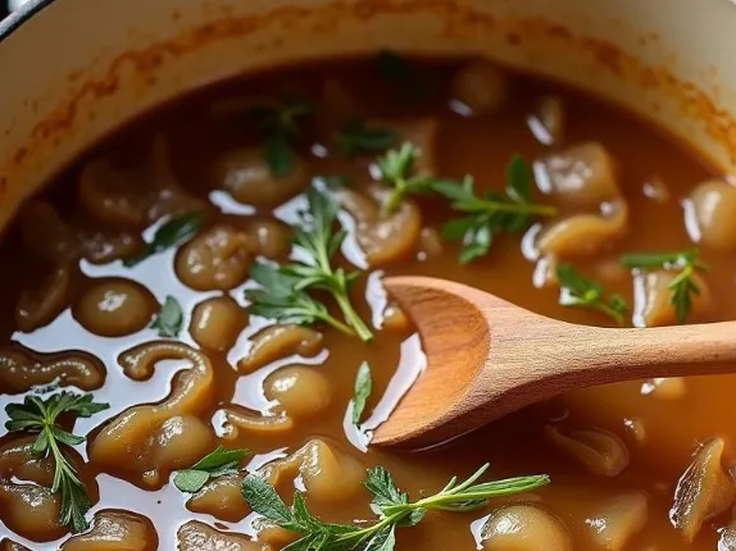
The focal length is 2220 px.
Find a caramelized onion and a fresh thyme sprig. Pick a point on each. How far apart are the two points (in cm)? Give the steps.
Caramelized onion: pixel (91, 547), depth ≈ 53.9 cm
Fresh thyme sprig: pixel (381, 505), depth ≈ 54.5 cm
Offset in the image plane ≈ 7.1 cm
Depth offset = 54.5 - 53.9 = 0.6 cm
Distance = √(offset in the image plane² + depth offset²) = √(7.1² + 0.6²) = 7.1 cm
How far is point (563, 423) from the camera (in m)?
0.575
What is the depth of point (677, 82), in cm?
63.7
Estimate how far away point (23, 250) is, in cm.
60.6
